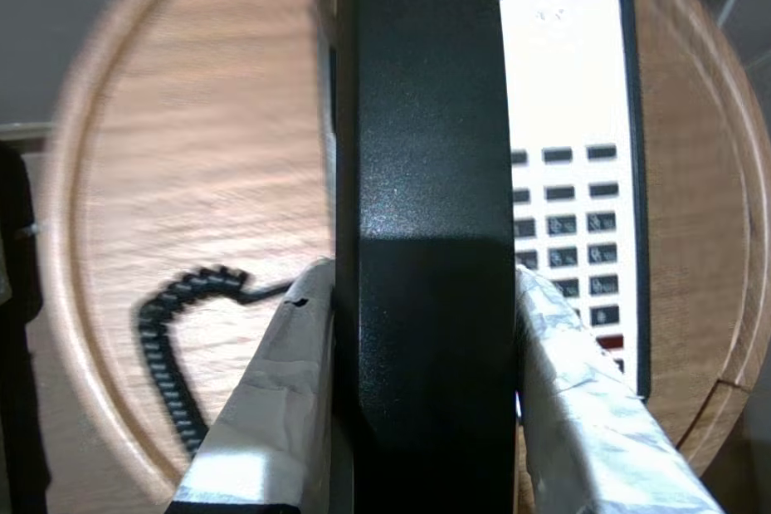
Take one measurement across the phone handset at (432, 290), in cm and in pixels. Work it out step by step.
Actual size ≈ 3.2 cm
Endpoints: (336, 290), (513, 290)
Apparent size = 513 - 336 = 177 px
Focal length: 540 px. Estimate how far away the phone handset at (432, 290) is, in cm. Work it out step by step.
Distance = focal length · actual size / apparent size = 540 · 3.2 / 177 = 9.8 cm
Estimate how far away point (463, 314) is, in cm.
9.5
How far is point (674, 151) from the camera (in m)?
0.30
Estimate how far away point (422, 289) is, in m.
0.10
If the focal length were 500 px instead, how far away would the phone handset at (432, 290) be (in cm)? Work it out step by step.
Distance = focal length · actual size / apparent size = 500 · 3.2 / 177 = 9.0 cm
